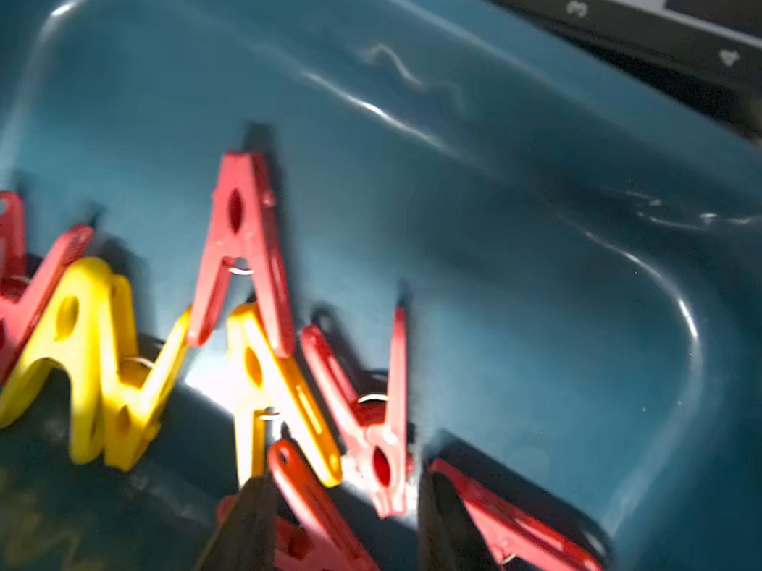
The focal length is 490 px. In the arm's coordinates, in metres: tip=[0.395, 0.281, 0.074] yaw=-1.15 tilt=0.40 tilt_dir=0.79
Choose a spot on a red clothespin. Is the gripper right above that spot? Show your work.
Red clothespin: at (372, 423)
Where the gripper would land: (367, 377)
Offset right in the image ≈ 0.001 m
Offset up in the image ≈ -0.012 m
Image right, in the arm's axes = (cos(yaw), sin(yaw)) = (cos(-1.15), sin(-1.15)) = (0.408, -0.913)
Image up, in the arm's axes = (-sin(yaw), cos(yaw)) = (0.913, 0.408)
Move = offset right × image right + offset up × image up = 0.001 × (0.408, -0.913) + (-0.012) × (0.913, 0.408) = (-0.011, -0.006) m
Target = tip + move = (0.395, 0.281) + (-0.011, -0.006) = (0.384, 0.275) m
Distance to move = √((-0.011)² + (-0.006)²) = 0.013 m
Lined up (within 0.02 m)? 0.013 < 0.02, so yes
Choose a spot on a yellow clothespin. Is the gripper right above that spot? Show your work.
Yellow clothespin: at (271, 383)
Where the gripper would land: (367, 377)
Offset right in the image ≈ -0.027 m
Offset up in the image ≈ 0.000 m
Image right, in the arm's axes = (cos(yaw), sin(yaw)) = (cos(-1.15), sin(-1.15)) = (0.408, -0.913)
Image up, in the arm's axes = (-sin(yaw), cos(yaw)) = (0.913, 0.408)
Move = offset right × image right + offset up × image up = -0.027 × (0.408, -0.913) + 0.000 × (0.913, 0.408) = (-0.011, 0.025) m
Target = tip + move = (0.395, 0.281) + (-0.011, 0.025) = (0.384, 0.306) m
Distance to move = √((-0.011)² + 0.025²) = 0.027 m
Lined up (within 0.02 m)? 0.027 ≥ 0.02, so no
